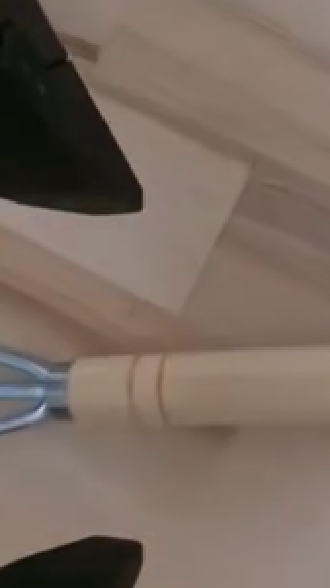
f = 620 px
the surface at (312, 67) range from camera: 15.2 cm
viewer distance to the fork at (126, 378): 14.4 cm
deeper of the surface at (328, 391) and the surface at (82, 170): the surface at (328, 391)
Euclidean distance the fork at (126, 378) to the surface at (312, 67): 8.9 cm
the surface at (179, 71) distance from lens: 16.1 cm
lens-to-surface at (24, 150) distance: 8.1 cm
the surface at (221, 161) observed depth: 15.6 cm
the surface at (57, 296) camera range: 16.5 cm
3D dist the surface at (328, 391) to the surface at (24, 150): 8.2 cm
